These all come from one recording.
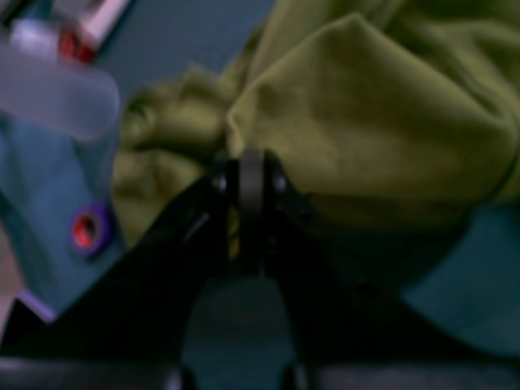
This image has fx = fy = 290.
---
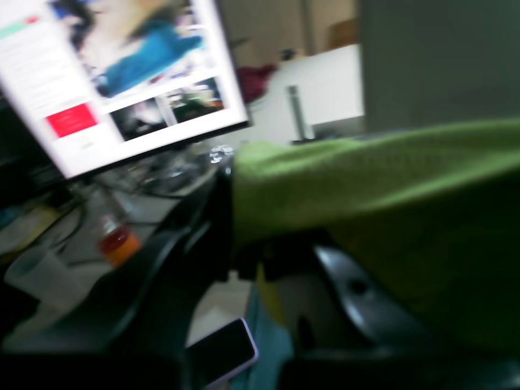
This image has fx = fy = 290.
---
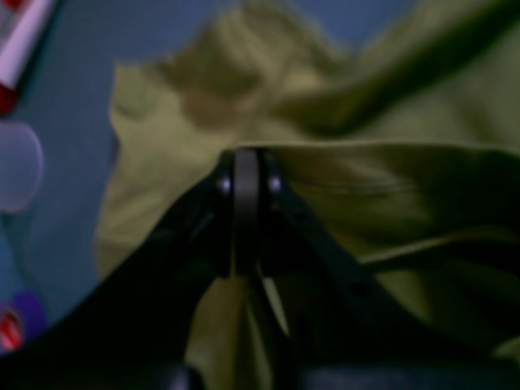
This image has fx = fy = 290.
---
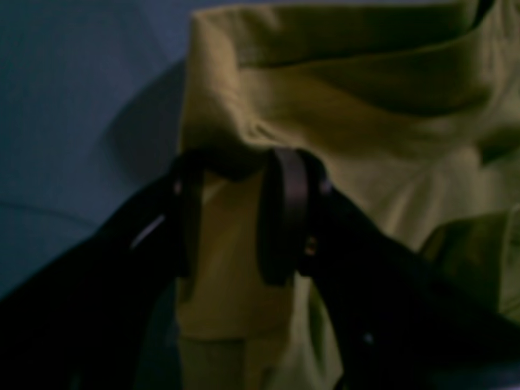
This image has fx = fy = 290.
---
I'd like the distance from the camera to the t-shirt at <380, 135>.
approx. 12.3 centimeters
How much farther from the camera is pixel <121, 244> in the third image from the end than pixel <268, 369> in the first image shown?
24.4 centimeters
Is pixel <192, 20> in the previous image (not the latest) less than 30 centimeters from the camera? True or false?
true
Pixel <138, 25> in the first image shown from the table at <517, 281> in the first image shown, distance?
approx. 39.7 centimeters
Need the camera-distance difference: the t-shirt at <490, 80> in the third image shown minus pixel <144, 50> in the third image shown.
approx. -7.7 centimeters
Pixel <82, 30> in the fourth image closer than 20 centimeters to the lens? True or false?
true
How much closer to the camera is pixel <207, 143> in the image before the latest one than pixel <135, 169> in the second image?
62.3 centimeters
